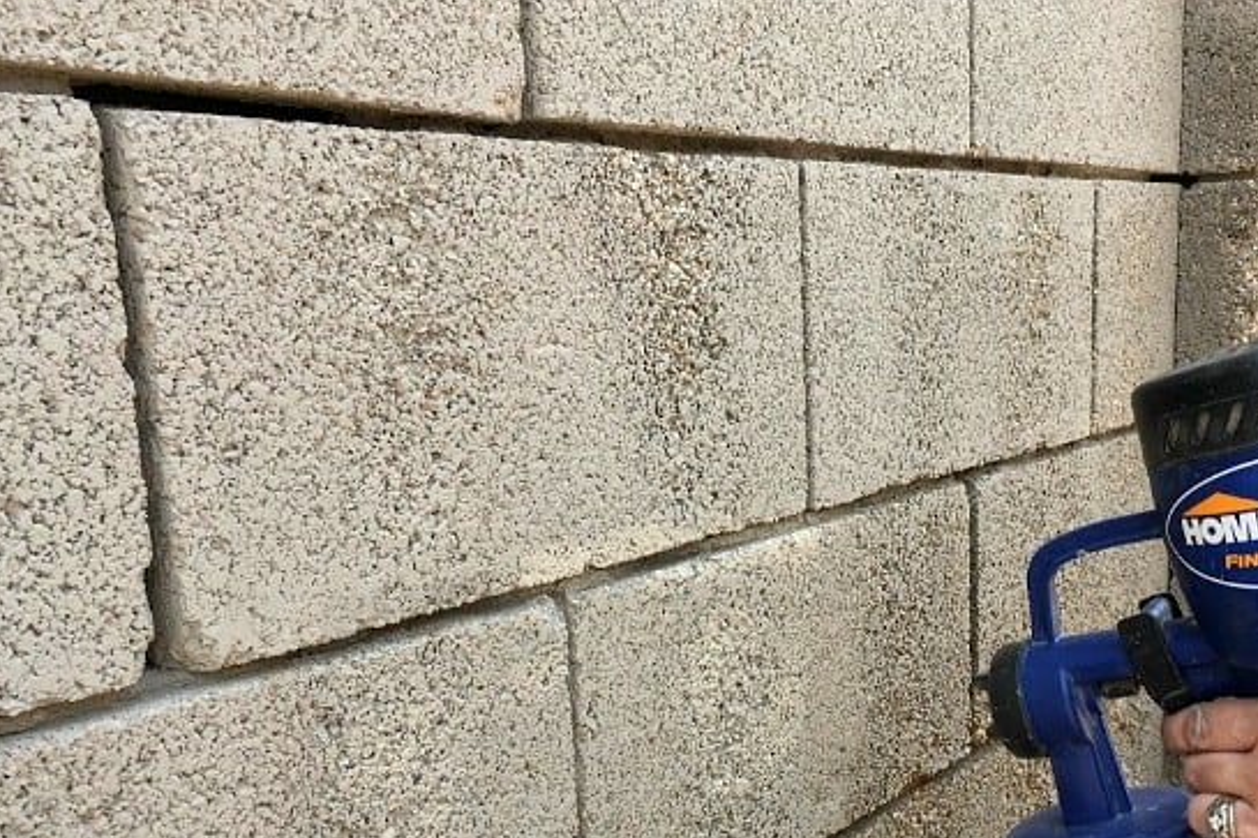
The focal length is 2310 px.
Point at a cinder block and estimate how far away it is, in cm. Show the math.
Location: (444, 368)
Endpoints: (148, 395), (799, 331)
Size in the image = √((799 − 148)² + (395 − 331)²) = 654 px
True size ≈ 25.8 cm
Distance = focal length × true size / size in the image = 2310 × 25.8 / 654 = 91.1 cm
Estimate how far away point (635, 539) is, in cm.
103.0
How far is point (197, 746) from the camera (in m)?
0.840
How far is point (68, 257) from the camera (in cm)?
78.3
